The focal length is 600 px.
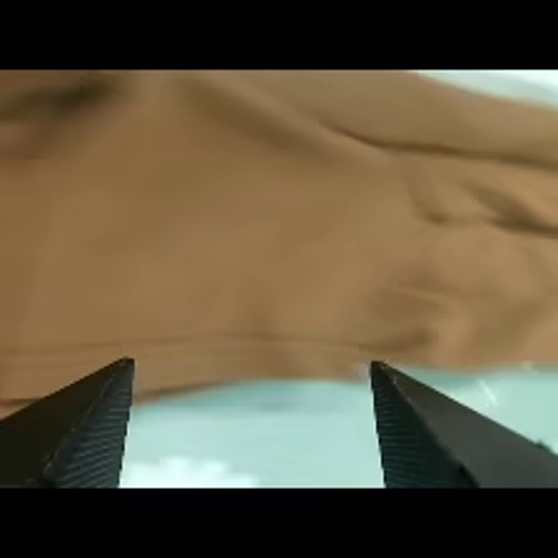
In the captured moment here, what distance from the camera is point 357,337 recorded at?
0.340 m

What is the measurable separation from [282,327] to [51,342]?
0.384ft

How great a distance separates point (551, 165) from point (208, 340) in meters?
0.253

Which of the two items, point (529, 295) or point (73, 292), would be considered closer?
point (73, 292)

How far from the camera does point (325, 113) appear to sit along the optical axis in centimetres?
31.2

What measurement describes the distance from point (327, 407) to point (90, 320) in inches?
5.56

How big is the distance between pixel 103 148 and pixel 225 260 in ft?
0.258

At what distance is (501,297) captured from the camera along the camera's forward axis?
1.261 feet

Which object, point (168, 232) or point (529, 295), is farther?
point (529, 295)

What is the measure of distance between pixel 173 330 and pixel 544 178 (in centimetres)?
25.9

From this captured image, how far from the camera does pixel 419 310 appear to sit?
35.7cm

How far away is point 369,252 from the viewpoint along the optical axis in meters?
0.336

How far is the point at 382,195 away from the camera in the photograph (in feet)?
1.098

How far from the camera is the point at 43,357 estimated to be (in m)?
0.270

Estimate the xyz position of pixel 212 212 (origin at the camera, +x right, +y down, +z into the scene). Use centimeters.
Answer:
(-2.3, -3.7, 29.4)

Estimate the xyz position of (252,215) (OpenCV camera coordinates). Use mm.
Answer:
(-4, -37, 303)

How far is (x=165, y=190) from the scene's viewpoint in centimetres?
28.3

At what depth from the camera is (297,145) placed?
1.011ft

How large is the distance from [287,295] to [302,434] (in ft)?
0.262

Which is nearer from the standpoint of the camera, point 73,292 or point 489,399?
point 73,292

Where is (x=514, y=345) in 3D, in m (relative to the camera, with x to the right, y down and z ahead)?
(0.168, 0.037, 0.395)
